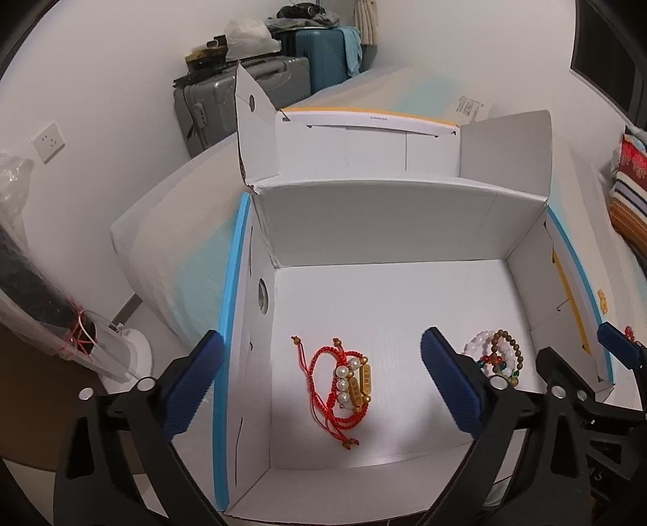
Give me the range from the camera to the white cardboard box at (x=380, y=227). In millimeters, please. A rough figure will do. 238
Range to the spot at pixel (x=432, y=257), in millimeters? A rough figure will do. 284
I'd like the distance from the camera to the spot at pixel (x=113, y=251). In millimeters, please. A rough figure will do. 662
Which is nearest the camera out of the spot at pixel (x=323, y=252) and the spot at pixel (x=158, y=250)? spot at pixel (x=323, y=252)
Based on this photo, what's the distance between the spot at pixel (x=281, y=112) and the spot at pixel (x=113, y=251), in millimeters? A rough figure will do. 774
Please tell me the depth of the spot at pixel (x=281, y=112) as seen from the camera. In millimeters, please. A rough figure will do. 358
